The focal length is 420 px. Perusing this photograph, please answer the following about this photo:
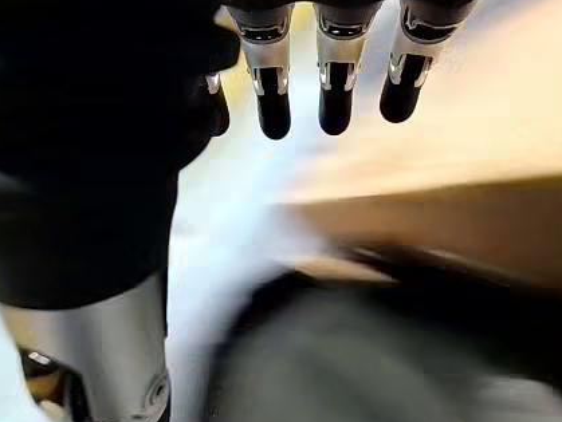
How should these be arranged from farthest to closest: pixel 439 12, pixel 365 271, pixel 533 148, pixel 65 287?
1. pixel 365 271
2. pixel 533 148
3. pixel 439 12
4. pixel 65 287

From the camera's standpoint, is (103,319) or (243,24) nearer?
(103,319)

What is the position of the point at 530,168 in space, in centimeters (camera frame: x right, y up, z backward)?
(7.9, 1.4, -12.7)

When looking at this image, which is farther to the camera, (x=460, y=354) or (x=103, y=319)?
(x=460, y=354)

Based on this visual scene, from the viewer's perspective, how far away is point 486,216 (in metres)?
0.145

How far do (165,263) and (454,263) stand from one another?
127mm

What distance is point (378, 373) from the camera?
0.463ft

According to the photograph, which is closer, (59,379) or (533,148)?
(59,379)

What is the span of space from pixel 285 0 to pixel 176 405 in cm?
18.1

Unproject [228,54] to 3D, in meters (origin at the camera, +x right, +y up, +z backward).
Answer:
(-0.008, 0.023, -0.062)

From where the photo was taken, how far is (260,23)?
11.7 cm

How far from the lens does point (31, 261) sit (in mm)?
60

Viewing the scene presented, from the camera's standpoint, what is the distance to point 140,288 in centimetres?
7.0

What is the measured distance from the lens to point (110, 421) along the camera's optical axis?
0.081 m

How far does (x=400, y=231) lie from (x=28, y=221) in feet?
0.495

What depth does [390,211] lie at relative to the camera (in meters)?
0.181

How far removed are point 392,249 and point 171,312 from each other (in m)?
0.143

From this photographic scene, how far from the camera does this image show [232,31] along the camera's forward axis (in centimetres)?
6.2

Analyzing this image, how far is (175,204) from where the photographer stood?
0.228 ft

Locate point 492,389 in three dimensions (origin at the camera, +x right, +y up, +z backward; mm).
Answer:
(62, -52, -121)

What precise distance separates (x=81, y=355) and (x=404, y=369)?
102 millimetres

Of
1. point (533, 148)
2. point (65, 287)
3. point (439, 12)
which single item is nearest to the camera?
point (65, 287)
